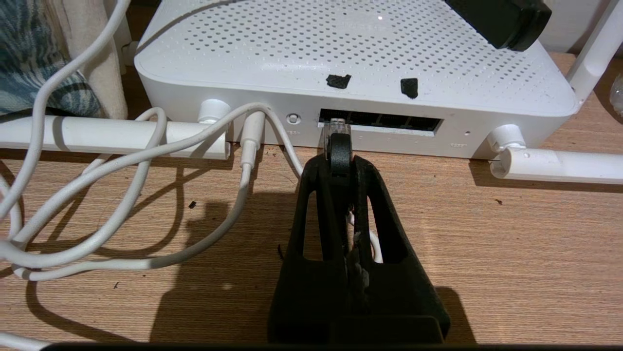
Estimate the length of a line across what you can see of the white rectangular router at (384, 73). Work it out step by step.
True size: about 19.7 cm
Edges: (135, 56), (570, 87)
Size in the image = sqrt((570 - 135)^2 + (87 - 56)^2) = 436 px
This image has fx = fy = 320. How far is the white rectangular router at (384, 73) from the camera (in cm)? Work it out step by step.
Depth = focal length * true size / size in the image = 320 * 19.7 / 436 = 14.5 cm
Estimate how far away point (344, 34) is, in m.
0.152
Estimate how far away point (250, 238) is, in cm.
12.9
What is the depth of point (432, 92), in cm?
13.7
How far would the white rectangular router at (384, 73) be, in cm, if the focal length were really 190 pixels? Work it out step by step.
Depth = focal length * true size / size in the image = 190 * 19.7 / 436 = 8.6 cm
